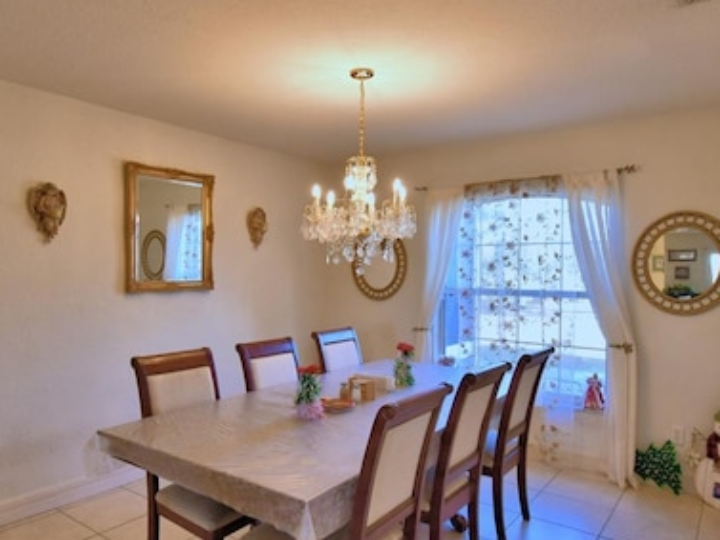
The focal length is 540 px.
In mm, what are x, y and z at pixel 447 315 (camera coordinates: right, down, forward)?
(706, 381, 4459)

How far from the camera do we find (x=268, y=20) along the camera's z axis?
214cm

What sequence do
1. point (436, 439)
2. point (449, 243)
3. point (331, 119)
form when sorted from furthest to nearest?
1. point (449, 243)
2. point (331, 119)
3. point (436, 439)

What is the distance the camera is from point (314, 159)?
4910 mm

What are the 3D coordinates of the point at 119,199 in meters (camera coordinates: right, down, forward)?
(-1.56, -0.45, 3.36)

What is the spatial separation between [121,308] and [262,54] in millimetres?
1883

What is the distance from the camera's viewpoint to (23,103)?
2.89m

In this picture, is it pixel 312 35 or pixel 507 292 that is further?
pixel 507 292

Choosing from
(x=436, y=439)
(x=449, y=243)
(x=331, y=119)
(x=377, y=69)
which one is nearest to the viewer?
(x=436, y=439)

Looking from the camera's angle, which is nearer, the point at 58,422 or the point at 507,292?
the point at 58,422

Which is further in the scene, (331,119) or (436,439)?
(331,119)

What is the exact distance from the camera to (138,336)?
3462mm

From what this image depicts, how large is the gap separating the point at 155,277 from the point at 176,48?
5.42 feet

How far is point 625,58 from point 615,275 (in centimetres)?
155

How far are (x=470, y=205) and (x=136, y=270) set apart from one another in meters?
2.53

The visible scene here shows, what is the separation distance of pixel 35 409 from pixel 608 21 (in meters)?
3.43

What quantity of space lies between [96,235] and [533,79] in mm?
2681

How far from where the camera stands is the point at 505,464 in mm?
2849

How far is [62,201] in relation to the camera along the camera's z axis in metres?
3.00

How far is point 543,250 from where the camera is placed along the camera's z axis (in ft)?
13.0

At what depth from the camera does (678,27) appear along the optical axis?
7.61ft

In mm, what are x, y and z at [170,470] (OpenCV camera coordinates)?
(-671, 708, 1835)

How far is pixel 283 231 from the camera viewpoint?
15.2ft
